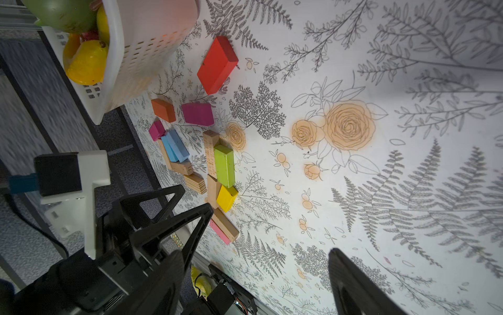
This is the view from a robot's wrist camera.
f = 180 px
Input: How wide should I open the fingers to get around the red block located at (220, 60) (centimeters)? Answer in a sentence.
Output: That'd be about 3.6 cm.
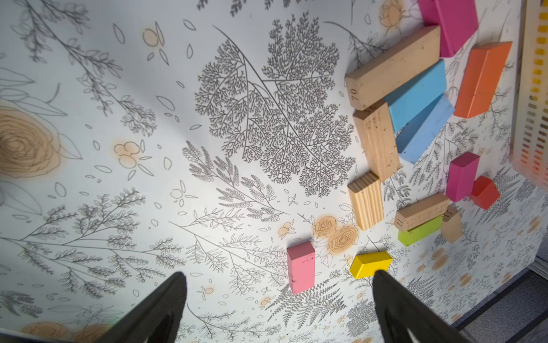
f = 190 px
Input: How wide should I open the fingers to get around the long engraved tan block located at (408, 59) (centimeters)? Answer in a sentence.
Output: That'd be about 2.8 cm.
